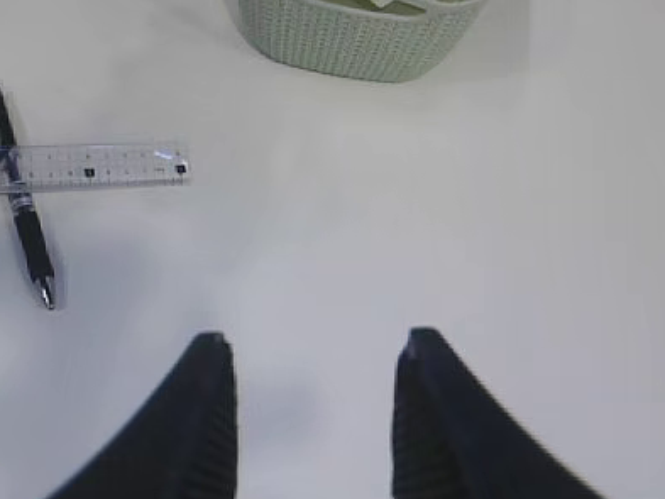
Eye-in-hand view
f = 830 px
How far does the surface at (488,474) lie from the point of view of this shot?
Answer:
3.2 inches
What's the camera depth reading for the surface at (452,464)?
Answer:
3.4 inches
Is the gap between the camera and the surface at (290,5) smaller than 8 inches?
Answer:
No
What's the depth to the surface at (285,268)?
Answer:
17.8 inches
How far is the surface at (256,279) from where the picture was taken?
Answer:
17.6 inches
Say the depth of the surface at (322,285).
Answer:
17.8 inches
Say the depth of the surface at (207,330).
Answer:
16.9 inches
